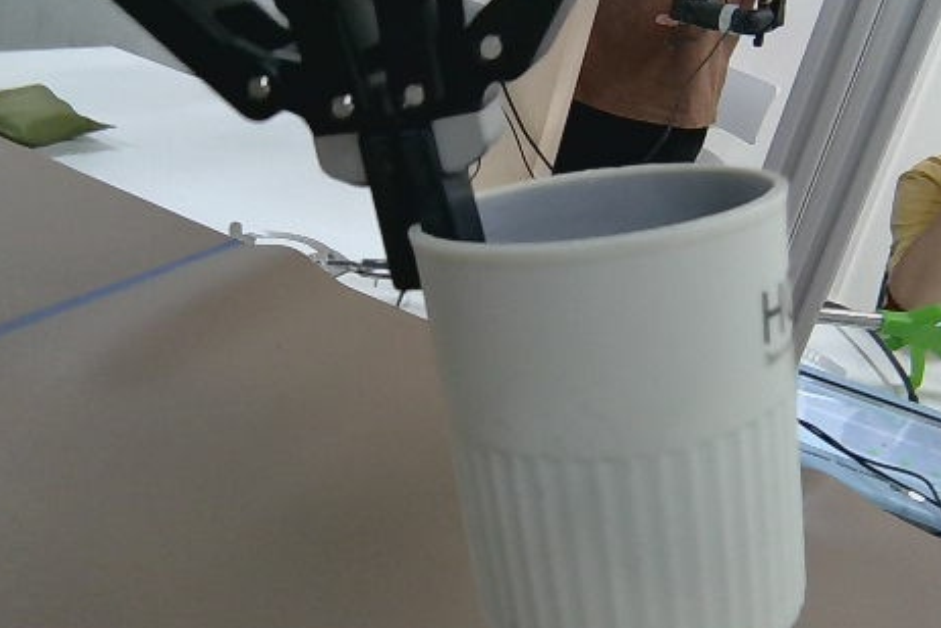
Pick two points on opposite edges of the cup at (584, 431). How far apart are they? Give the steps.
True size ≈ 7.2 cm
Edge pixels: (453, 438), (795, 420)
Size in the image = √((795 − 453)² + (438 − 420)²) = 342 px
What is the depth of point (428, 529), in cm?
48.4
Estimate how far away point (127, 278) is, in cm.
65.4
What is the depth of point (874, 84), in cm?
52.8
